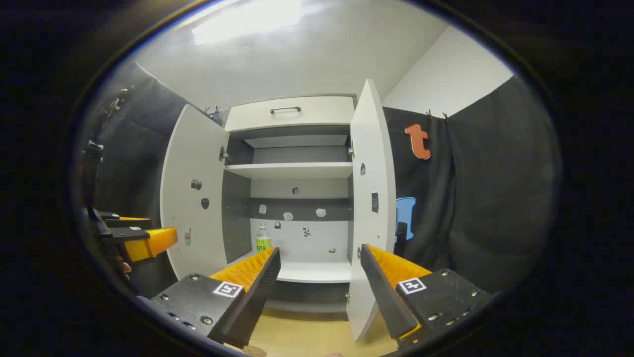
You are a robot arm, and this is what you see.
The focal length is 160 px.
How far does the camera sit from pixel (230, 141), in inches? 22 in
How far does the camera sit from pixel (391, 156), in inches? 10 in
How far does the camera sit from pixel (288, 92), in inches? 84 in
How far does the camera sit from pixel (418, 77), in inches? 50 in
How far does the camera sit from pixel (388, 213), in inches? 9 in
